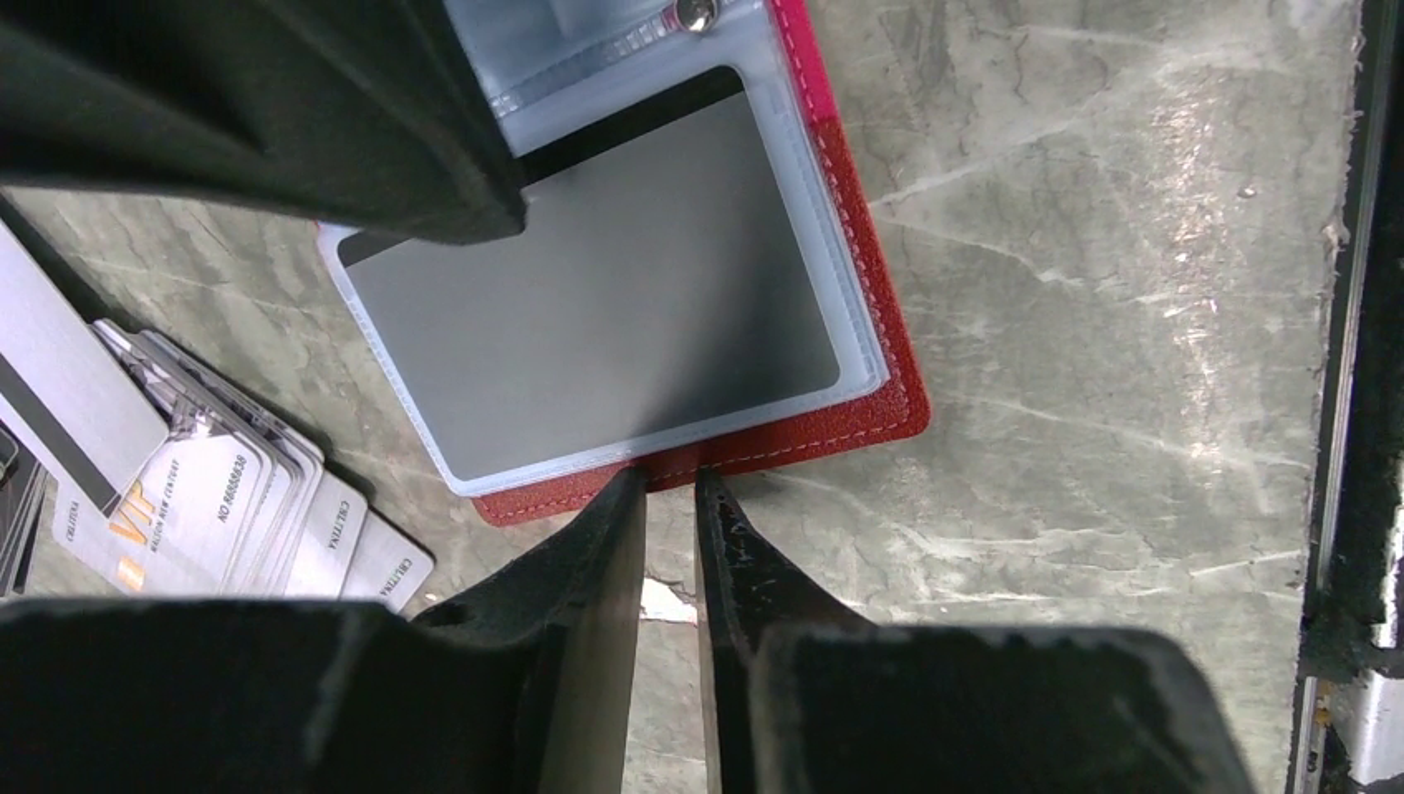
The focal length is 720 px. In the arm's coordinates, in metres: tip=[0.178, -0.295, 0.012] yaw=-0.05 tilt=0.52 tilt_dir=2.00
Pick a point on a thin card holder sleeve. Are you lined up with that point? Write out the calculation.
Thin card holder sleeve: pixel (879, 417)
Spot straight below the gripper: (670, 485)
Offset right in the picture ≈ 0.040 m
Offset up in the picture ≈ 0.021 m
Picture right, in the arm's axes = (cos(yaw), sin(yaw)) = (cos(-0.05), sin(-0.05)) = (0.999, -0.050)
Picture up, in the arm's axes = (-sin(yaw), cos(yaw)) = (0.050, 0.999)
Move = offset right × picture right + offset up × picture up = 0.040 × (0.999, -0.050) + 0.021 × (0.050, 0.999) = (0.041, 0.019) m
Target = tip + move = (0.178, -0.295) + (0.041, 0.019) = (0.219, -0.276) m
Distance to move = √(0.041² + 0.019²) = 0.045 m
Lined up (within 0.02 m)? 0.045 ≥ 0.02, so no
